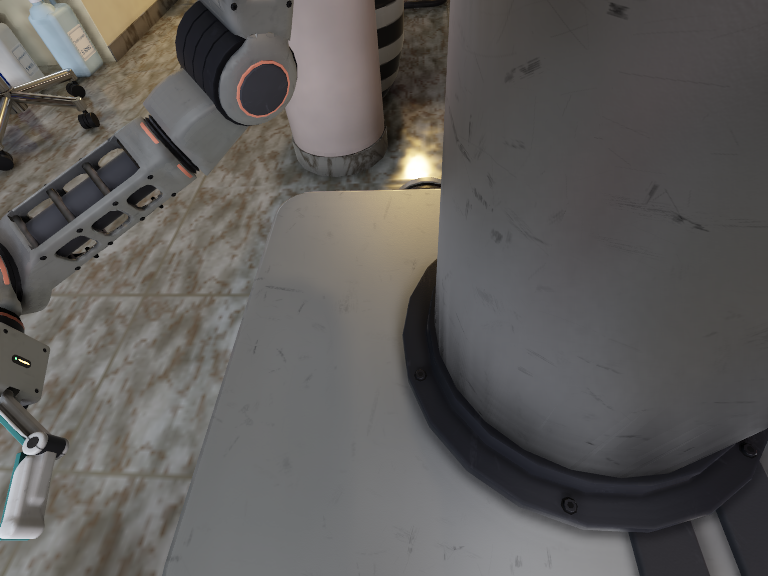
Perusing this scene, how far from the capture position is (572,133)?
0.247 feet

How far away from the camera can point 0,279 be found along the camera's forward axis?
0.385 meters

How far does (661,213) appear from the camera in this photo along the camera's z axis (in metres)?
0.073

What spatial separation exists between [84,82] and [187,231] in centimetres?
127.5

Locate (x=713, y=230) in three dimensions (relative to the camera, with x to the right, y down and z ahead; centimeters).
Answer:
(5.8, -1.0, 7.0)

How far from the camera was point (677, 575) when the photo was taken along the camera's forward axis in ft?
0.556

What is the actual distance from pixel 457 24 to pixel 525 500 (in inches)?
7.50

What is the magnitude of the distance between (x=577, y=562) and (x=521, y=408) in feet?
0.270

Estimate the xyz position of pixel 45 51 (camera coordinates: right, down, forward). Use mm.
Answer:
(-1608, -1123, 1892)

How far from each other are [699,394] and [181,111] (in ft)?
1.478

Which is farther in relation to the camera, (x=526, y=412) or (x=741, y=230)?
(x=526, y=412)

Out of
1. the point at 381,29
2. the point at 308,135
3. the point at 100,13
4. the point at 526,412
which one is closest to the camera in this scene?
the point at 526,412

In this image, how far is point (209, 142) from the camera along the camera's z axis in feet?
1.383

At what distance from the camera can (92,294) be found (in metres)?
1.033

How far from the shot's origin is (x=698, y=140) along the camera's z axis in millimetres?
62

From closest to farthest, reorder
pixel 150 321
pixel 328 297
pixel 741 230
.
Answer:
1. pixel 741 230
2. pixel 328 297
3. pixel 150 321

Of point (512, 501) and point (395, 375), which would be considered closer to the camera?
point (512, 501)

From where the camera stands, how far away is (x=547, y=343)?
0.397 feet

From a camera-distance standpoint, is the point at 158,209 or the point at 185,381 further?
the point at 158,209

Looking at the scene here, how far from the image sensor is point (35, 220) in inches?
15.80

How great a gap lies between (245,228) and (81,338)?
47.6 centimetres

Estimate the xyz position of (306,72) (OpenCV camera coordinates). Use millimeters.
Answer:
(-196, -545, 1007)

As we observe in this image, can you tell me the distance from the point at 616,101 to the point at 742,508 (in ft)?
0.708
